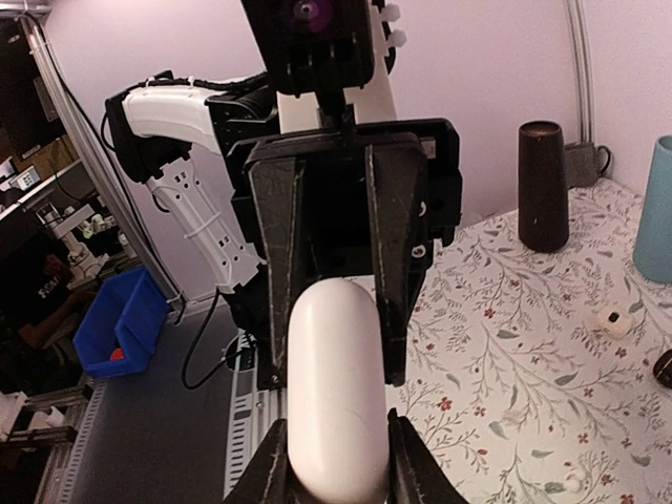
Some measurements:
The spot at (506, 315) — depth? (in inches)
It's 19.0 inches away.

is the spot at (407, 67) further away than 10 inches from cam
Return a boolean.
True

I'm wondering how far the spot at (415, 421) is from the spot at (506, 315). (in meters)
~0.209 meters

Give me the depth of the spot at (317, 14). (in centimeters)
I'd say 8.9 centimeters.

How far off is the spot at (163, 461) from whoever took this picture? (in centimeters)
43.8 centimeters or so.

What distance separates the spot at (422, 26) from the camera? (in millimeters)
548 millimeters.

